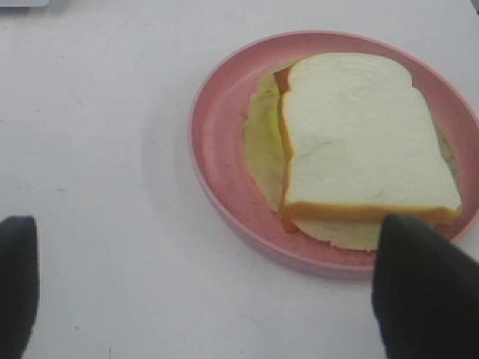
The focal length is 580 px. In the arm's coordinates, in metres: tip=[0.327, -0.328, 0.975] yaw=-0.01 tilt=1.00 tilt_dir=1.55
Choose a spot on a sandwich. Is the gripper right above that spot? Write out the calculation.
Sandwich: pixel (362, 135)
Going straight down, the gripper lands: below the picture
Error right in the picture ≈ 0.111 m
Error up in the picture ≈ 0.166 m
Picture right, in the arm's axes = (cos(yaw), sin(yaw)) = (cos(-0.01), sin(-0.01)) = (1.000, -0.010)
Picture up, in the arm's axes = (-sin(yaw), cos(yaw)) = (0.010, 1.000)
Move = error right · picture right + error up · picture up = 0.111 · (1.000, -0.010) + 0.166 · (0.010, 1.000) = (0.113, 0.165) m
Goal = tip + move = (0.327, -0.328) + (0.113, 0.165) = (0.440, -0.163) m
Distance to move = √(0.113² + 0.165²) = 0.200 m
Lined up (within 0.02 m)? 0.200 ≥ 0.02, so no
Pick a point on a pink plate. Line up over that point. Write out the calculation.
Pink plate: pixel (211, 140)
Going straight down, the gripper lands: below the picture
Error right in the picture ≈ 0.014 m
Error up in the picture ≈ 0.188 m
Picture right, in the arm's axes = (cos(yaw), sin(yaw)) = (cos(-0.01), sin(-0.01)) = (1.000, -0.010)
Picture up, in the arm's axes = (-sin(yaw), cos(yaw)) = (0.010, 1.000)
Move = error right · picture right + error up · picture up = 0.014 · (1.000, -0.010) + 0.188 · (0.010, 1.000) = (0.016, 0.188) m
Goal = tip + move = (0.327, -0.328) + (0.016, 0.188) = (0.343, -0.140) m
Distance to move = √(0.016² + 0.188²) = 0.189 m
Lined up to begin with (within 0.02 m)? 0.189 ≥ 0.02, so no
